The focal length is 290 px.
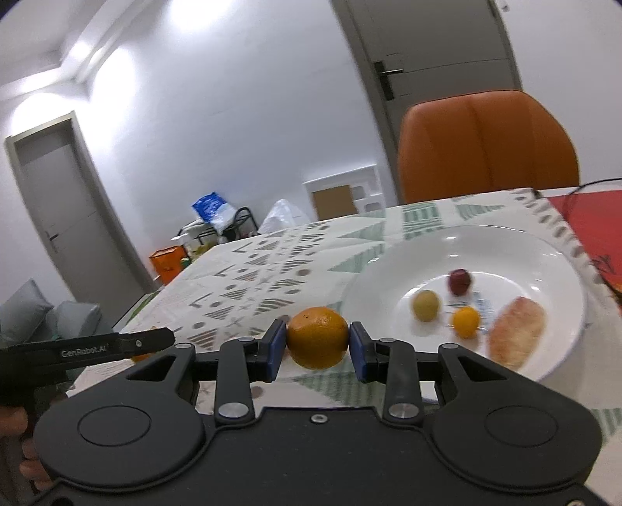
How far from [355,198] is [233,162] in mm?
878

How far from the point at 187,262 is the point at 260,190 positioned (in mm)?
892

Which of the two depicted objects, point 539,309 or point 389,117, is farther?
point 389,117

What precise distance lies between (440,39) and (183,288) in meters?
1.63

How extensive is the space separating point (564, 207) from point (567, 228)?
11.7 centimetres

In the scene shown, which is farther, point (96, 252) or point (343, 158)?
point (96, 252)

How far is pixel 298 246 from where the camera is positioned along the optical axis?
18.65 inches

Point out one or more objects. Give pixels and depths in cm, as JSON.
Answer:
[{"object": "red fruit", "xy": [460, 281], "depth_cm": 24.1}, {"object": "white plate", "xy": [373, 273], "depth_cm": 28.1}, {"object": "small yellow fruit", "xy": [465, 320], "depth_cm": 19.7}, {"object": "green fruit", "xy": [426, 304], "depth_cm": 23.2}]

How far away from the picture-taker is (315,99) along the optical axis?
59.29 inches

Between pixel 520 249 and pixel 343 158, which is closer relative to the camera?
pixel 520 249

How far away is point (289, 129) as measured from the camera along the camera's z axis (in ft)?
5.41

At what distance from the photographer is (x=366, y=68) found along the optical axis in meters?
1.33

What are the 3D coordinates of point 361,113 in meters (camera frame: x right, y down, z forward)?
(0.236, -0.805, 1.483)

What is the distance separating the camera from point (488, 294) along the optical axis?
9.18 inches

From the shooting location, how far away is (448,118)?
59.9 centimetres

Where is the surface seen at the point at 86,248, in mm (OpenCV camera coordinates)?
(-2180, -77, 2060)

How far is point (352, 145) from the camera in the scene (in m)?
1.60

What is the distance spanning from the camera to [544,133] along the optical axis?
493mm
